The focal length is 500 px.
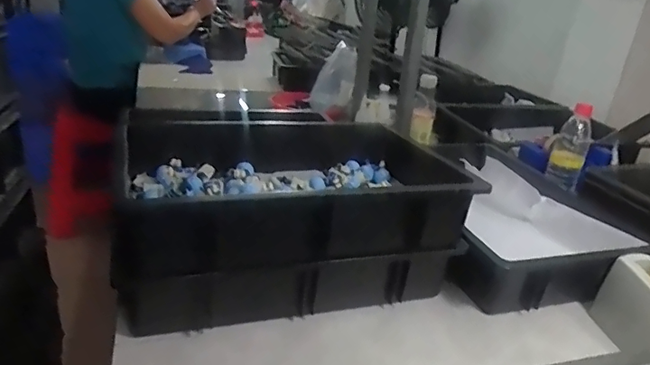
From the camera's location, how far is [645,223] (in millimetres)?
880

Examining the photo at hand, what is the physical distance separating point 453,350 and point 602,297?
241 mm

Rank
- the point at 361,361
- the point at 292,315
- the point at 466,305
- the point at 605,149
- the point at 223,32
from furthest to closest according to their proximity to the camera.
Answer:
the point at 223,32 > the point at 605,149 > the point at 466,305 > the point at 292,315 > the point at 361,361

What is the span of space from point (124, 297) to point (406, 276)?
34.9 cm

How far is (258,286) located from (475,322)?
30.4 cm

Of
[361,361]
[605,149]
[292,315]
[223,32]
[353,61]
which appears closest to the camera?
[361,361]

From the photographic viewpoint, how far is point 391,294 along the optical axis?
2.211 ft

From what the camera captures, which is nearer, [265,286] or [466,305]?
[265,286]

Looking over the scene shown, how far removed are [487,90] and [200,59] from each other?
126.0cm

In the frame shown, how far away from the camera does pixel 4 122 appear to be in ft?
2.417

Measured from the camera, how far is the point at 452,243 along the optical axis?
2.204 feet

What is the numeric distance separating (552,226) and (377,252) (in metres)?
0.439

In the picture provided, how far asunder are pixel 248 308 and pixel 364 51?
0.911 metres

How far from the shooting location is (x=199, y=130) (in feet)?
2.791

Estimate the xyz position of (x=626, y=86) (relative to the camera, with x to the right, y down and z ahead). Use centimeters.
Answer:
(141.8, -45.3, 237.4)

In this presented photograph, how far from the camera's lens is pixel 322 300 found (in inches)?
25.22

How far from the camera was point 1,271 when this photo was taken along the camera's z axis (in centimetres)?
77.2

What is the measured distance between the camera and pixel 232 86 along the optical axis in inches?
81.34

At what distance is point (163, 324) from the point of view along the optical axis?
1.929 feet

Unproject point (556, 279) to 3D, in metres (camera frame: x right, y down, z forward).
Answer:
(0.313, 0.131, 0.682)

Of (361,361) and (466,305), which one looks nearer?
(361,361)

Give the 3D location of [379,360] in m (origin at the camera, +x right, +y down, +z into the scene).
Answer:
(0.062, 0.201, 0.572)
